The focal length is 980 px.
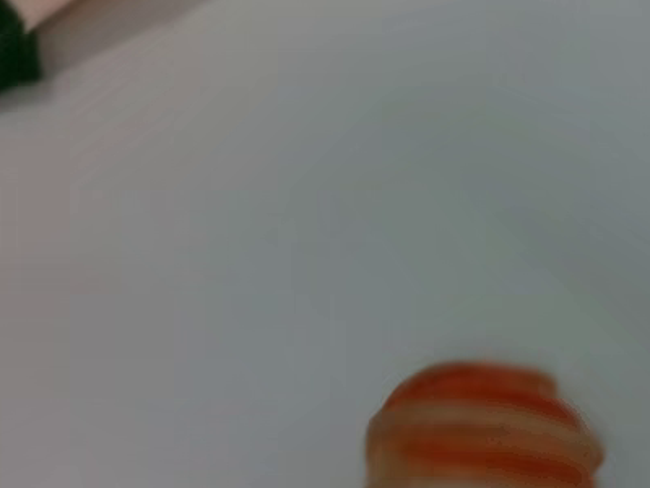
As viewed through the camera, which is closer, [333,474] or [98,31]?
[333,474]

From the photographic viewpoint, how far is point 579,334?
0.976 ft

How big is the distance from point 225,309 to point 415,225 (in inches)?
2.64

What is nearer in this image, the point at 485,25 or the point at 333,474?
the point at 333,474

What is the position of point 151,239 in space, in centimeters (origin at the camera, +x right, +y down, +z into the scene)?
(-5.2, -0.1, 30.5)

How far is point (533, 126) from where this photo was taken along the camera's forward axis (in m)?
0.340

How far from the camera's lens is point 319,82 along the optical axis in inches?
13.50

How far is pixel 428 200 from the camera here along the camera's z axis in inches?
12.60

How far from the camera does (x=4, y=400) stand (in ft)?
0.901

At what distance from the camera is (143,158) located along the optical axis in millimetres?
320

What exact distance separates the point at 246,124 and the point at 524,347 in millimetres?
118

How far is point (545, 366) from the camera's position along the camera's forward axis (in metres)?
0.291

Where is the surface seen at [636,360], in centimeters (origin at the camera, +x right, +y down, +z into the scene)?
(9.5, 3.5, 29.4)

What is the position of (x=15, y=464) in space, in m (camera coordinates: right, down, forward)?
(-0.081, 0.058, 0.265)

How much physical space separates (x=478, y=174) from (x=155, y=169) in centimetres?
10.5

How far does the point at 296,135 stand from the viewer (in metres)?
0.330

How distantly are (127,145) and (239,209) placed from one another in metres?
0.043

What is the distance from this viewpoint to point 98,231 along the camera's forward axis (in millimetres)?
305

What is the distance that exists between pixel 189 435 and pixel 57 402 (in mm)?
37
